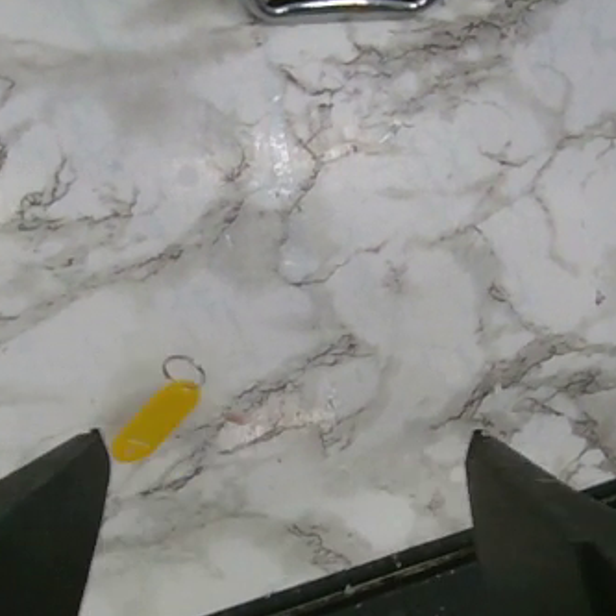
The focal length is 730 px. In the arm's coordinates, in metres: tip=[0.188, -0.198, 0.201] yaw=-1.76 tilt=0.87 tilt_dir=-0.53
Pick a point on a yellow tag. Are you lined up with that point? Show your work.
Yellow tag: at (174, 400)
Spot straight below the gripper: (148, 376)
Error right in the picture ≈ 0.011 m
Error up in the picture ≈ -0.012 m
Picture right, in the arm's axes = (cos(yaw), sin(yaw)) = (cos(-1.76), sin(-1.76)) = (-0.188, -0.982)
Picture up, in the arm's axes = (-sin(yaw), cos(yaw)) = (0.982, -0.188)
Move = error right · picture right + error up · picture up = 0.011 · (-0.188, -0.982) + (-0.012) · (0.982, -0.188) = (-0.014, -0.009) m
Goal = tip + move = (0.188, -0.198) + (-0.014, -0.009) = (0.174, -0.207) m
Distance to move = √((-0.014)² + (-0.009)²) = 0.017 m
Lined up (within 0.02 m)? 0.017 < 0.02, so yes
